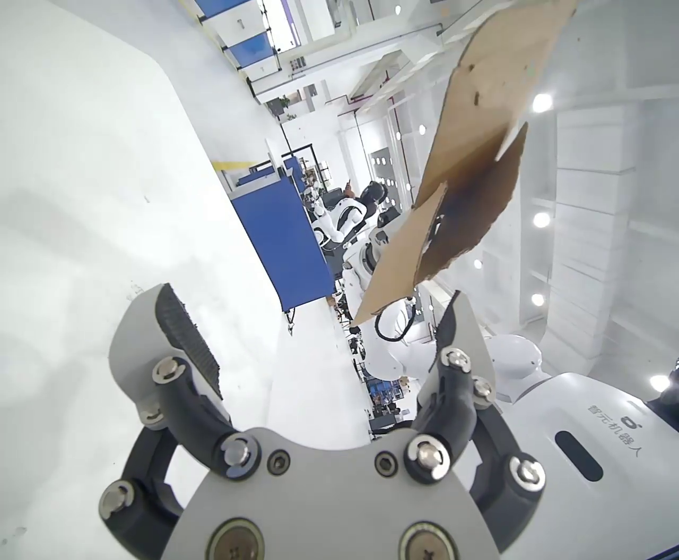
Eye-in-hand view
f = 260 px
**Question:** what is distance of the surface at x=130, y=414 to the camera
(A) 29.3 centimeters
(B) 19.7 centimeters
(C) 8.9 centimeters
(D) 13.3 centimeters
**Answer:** B

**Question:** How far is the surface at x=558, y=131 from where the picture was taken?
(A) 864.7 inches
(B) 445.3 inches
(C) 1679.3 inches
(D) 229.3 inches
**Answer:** D

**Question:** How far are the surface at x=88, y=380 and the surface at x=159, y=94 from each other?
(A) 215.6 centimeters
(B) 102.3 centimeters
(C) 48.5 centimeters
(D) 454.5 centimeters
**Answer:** C

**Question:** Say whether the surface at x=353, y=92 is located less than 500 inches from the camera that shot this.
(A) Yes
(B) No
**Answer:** A

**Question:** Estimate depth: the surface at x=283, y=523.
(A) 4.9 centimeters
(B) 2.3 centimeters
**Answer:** A

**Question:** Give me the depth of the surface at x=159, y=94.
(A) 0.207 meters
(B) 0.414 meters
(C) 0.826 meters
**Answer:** B

